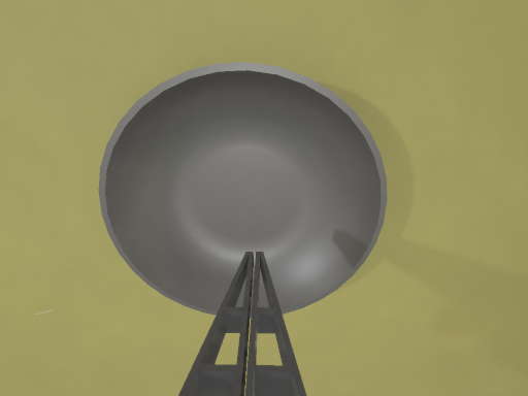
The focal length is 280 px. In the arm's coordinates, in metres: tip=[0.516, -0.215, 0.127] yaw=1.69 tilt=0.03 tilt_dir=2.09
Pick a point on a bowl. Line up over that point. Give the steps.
Bowl: pixel (242, 186)
Where the gripper would land: (256, 194)
Offset right in the picture ≈ -0.008 m
Offset up in the picture ≈ 0.006 m
Picture right, in the arm's axes = (cos(yaw), sin(yaw)) = (cos(1.69), sin(1.69)) = (-0.119, 0.993)
Picture up, in the arm's axes = (-sin(yaw), cos(yaw)) = (-0.993, -0.119)
Move = offset right * picture right + offset up * picture up = -0.008 * (-0.119, 0.993) + 0.006 * (-0.993, -0.119) = (-0.005, -0.009) m
Goal = tip + move = (0.516, -0.215) + (-0.005, -0.009) = (0.511, -0.224) m
Length of the move = sqrt((-0.005)^2 + (-0.009)^2) = 0.010 m
Lined up before the move (within 0.02 m)? 0.010 < 0.02, so yes
